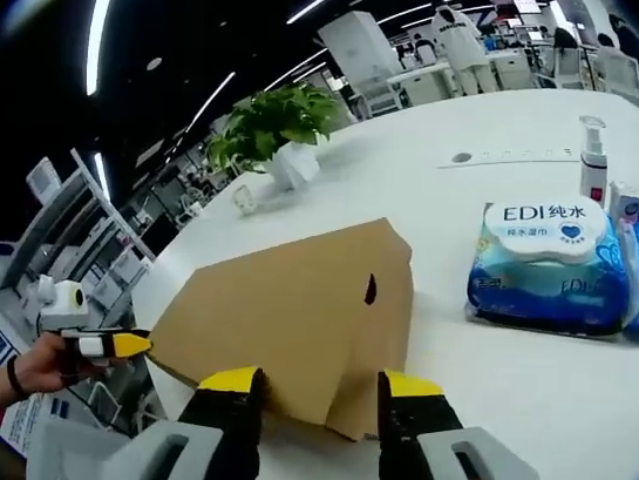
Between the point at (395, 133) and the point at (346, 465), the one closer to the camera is the point at (346, 465).
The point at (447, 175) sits 365 millimetres from the camera.
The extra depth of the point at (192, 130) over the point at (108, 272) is 4102 millimetres.
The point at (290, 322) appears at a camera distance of 138 millimetres.
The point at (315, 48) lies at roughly 4745 millimetres from the camera.
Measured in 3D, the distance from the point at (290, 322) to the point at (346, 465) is 127 millimetres.
